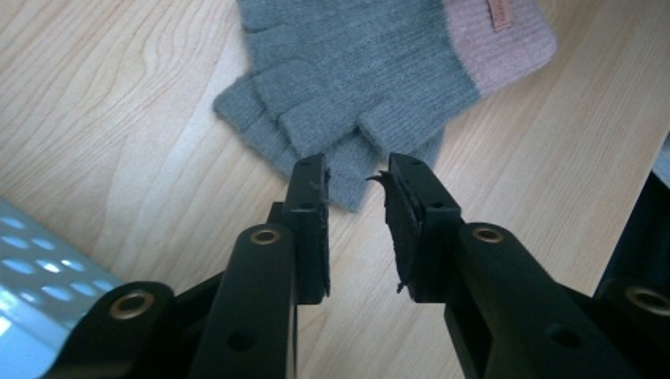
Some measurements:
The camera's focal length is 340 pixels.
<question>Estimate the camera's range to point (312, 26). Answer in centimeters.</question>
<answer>Around 18.5 centimeters</answer>
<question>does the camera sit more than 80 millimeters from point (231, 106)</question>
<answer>Yep</answer>
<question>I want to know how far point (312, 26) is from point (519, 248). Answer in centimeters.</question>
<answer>Around 16.1 centimeters</answer>
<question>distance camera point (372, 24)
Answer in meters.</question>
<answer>Around 0.183 meters</answer>
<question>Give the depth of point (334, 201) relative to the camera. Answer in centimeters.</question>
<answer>Around 17.4 centimeters</answer>
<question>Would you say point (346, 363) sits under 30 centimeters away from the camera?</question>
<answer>Yep</answer>
